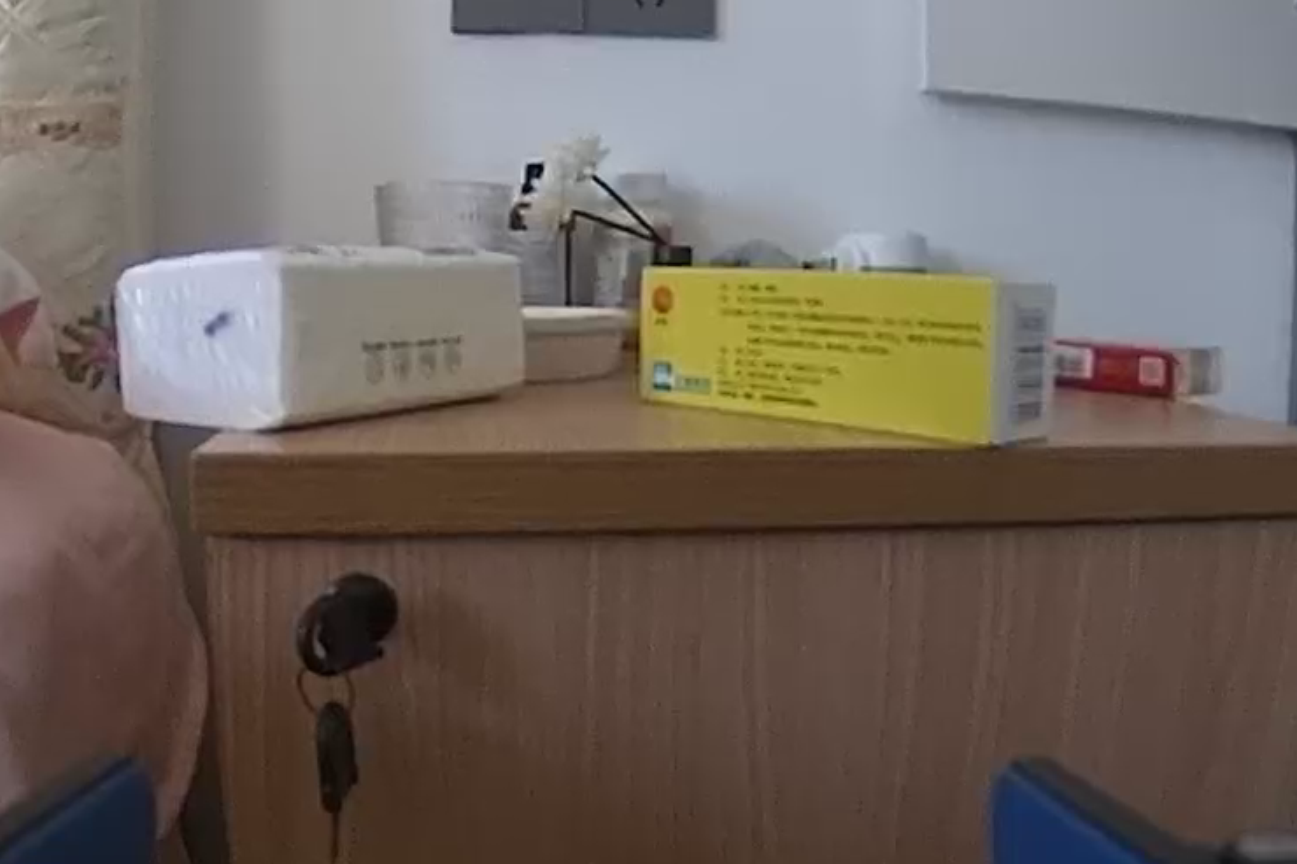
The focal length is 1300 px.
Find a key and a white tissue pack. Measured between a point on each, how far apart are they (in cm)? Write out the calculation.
Key: pixel (339, 773), depth ≈ 37.7 cm
White tissue pack: pixel (242, 339), depth ≈ 42.5 cm
Offset in the image plane ≈ 14.1 cm
Depth offset = 42.5 - 37.7 = 4.8 cm
Distance = √(offset in the image plane² + depth offset²) = √(14.1² + 4.8²) = 14.9 cm
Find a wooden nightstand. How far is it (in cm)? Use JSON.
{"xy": [700, 694], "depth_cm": 41.6}
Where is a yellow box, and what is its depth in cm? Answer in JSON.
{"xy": [924, 354], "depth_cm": 41.1}
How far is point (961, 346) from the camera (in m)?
0.400
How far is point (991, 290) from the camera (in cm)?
38.9
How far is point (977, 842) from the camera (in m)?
0.434
